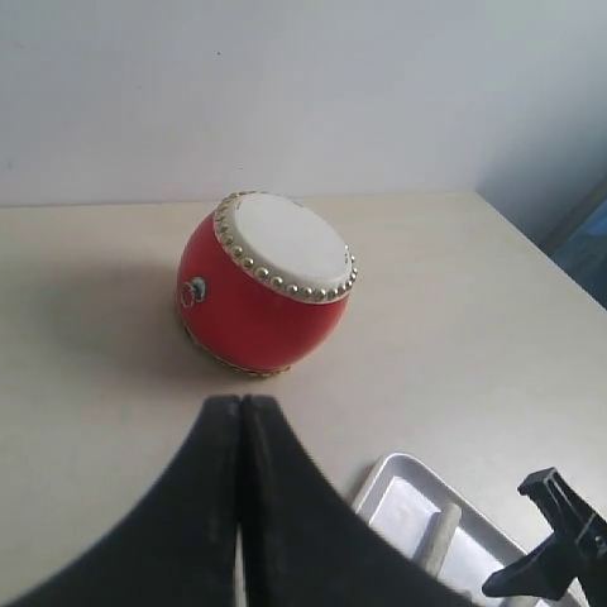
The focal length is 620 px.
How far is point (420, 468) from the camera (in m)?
0.502
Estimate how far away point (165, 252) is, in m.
0.583
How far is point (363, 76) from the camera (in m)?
0.660
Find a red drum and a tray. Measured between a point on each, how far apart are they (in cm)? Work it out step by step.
Red drum: pixel (266, 272), depth ≈ 44.2 cm
Tray: pixel (404, 492), depth ≈ 48.5 cm
Difference across the image ≈ 20.2 cm
Depth difference = 48.5 - 44.2 = 4.3 cm
Total distance = sqrt(difference across the image^2 + depth difference^2) = sqrt(20.2^2 + 4.3^2) = 20.7 cm
